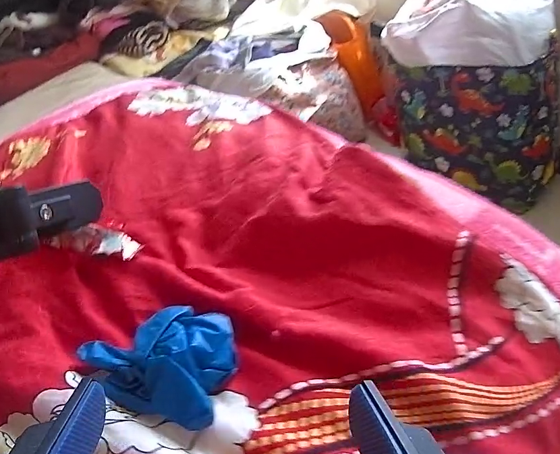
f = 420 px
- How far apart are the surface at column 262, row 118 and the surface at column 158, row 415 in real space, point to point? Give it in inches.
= 13.0
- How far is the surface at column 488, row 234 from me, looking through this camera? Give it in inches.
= 10.7
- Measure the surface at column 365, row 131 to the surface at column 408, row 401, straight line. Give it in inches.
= 57.5
